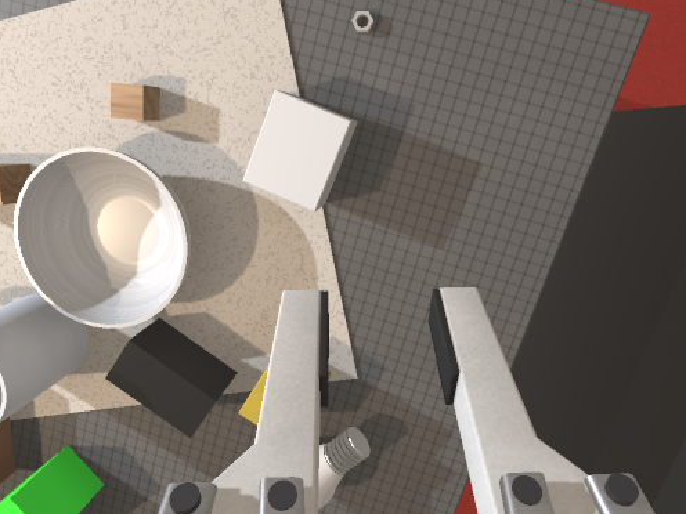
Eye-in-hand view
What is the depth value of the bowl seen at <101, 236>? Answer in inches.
roughly 16.1 inches
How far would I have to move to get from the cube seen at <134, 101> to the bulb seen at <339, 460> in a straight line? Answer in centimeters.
roughly 30.1 centimeters
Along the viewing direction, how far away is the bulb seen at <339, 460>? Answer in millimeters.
roughly 395 millimeters
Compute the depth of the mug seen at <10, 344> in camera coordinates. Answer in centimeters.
roughly 36.4 centimeters
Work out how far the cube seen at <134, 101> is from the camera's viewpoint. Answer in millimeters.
roughly 358 millimeters
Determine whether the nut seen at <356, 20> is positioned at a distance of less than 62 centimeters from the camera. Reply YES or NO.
YES
